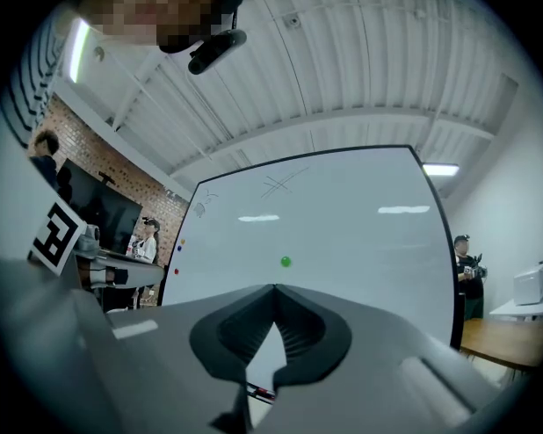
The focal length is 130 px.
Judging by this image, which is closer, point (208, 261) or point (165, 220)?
point (208, 261)

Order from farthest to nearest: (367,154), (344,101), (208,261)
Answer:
(344,101), (208,261), (367,154)

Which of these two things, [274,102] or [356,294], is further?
[274,102]

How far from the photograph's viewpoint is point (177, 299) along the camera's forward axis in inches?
20.00

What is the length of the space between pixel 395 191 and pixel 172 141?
3.64m

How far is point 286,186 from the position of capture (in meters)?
0.52

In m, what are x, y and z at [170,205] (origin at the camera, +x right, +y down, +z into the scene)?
(-3.301, -0.381, 3.728)

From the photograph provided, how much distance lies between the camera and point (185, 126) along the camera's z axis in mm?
1994

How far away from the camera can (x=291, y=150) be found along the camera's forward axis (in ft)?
7.17

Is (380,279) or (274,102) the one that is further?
(274,102)

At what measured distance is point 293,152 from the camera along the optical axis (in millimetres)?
2222

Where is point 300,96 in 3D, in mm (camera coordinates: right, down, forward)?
(361, -1574, 1347)

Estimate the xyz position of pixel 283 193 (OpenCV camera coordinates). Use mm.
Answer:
(46, -91, 513)

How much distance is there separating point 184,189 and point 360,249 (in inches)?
189.36

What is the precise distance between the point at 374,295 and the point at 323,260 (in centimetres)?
16.2

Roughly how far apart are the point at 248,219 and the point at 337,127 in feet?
6.40

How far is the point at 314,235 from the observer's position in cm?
38.7

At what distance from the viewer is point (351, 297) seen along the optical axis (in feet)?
0.89

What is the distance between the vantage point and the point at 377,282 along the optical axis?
0.26 meters

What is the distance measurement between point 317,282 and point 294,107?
214.2 centimetres

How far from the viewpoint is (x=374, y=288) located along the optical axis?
0.25 metres

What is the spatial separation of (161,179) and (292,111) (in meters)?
4.03

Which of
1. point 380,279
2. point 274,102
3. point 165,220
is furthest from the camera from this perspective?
point 165,220
